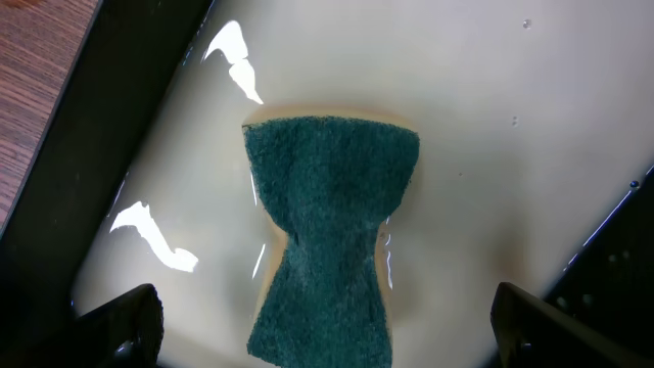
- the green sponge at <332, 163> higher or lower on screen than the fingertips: higher
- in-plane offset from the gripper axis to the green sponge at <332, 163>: 0.1 in to the right; 1.2 in up
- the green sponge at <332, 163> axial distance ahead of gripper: 1.2 in
